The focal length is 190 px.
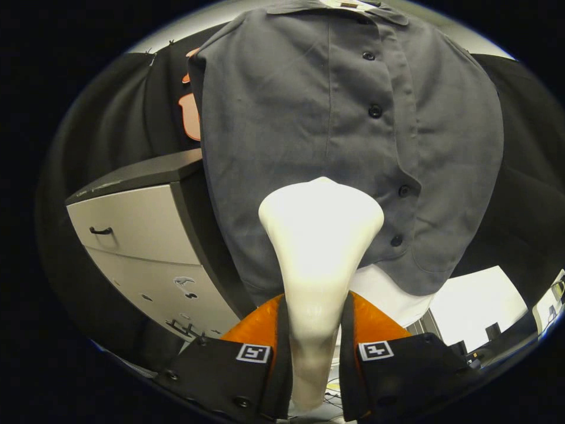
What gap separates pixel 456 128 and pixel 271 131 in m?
0.240

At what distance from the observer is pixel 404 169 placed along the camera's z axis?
0.595 feet

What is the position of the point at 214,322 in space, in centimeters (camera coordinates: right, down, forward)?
(-21.4, 35.4, 44.4)

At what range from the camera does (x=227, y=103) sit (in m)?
0.178

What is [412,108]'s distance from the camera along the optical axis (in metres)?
0.155

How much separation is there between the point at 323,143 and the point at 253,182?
89 mm

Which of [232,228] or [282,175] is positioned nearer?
[282,175]

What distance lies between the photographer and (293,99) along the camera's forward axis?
176 mm

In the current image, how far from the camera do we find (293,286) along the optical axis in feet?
0.399

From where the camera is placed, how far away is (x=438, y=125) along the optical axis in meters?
0.157

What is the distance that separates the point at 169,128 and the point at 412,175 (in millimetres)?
1166

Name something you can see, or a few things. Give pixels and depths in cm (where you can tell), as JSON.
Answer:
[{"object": "white garment steamer", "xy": [317, 235], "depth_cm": 13.3}, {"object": "grey button-up shirt", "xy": [312, 129], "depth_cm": 18.7}, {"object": "pale drawer cabinet", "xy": [141, 247]}]

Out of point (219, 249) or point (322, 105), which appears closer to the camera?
point (322, 105)

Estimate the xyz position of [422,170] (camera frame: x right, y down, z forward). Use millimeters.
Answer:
(166, -61, 184)

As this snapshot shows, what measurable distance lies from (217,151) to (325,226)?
0.486 feet

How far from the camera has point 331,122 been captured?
180 millimetres

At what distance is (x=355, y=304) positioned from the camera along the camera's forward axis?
0.349 feet

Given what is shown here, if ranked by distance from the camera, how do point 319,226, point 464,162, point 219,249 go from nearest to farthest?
point 319,226, point 464,162, point 219,249
